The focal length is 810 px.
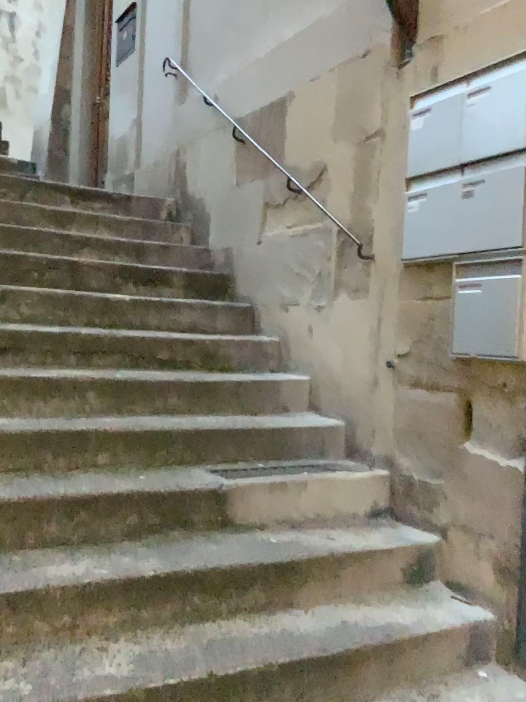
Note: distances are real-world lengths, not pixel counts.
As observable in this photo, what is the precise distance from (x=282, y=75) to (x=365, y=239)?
3.88 feet

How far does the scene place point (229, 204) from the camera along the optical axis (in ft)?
14.7

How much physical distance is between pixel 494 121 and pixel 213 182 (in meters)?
2.32

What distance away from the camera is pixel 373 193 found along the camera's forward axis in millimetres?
3279

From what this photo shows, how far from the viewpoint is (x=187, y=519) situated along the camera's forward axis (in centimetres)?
265

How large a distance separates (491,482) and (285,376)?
1219mm

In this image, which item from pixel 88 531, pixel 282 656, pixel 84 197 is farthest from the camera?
pixel 84 197

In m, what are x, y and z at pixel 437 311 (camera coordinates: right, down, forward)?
(0.62, -0.14, 2.90)

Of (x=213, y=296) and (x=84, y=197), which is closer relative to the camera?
(x=213, y=296)

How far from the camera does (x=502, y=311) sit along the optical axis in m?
2.61

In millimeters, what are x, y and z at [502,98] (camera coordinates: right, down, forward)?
(755, -797, 2595)

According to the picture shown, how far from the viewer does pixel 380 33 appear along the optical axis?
10.7ft

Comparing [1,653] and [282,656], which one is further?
[282,656]

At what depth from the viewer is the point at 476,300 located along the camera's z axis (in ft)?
8.88

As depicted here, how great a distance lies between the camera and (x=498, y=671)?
2.53 metres

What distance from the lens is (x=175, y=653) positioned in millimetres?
2073

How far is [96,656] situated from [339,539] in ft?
3.20

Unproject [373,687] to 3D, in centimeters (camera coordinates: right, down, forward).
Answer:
(31, 93, 227)

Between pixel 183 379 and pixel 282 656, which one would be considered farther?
pixel 183 379

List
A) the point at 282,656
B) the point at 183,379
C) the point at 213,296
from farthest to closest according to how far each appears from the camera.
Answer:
1. the point at 213,296
2. the point at 183,379
3. the point at 282,656

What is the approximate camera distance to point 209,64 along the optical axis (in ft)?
15.9

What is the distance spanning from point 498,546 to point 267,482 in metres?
0.78

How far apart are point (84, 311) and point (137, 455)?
3.60 feet
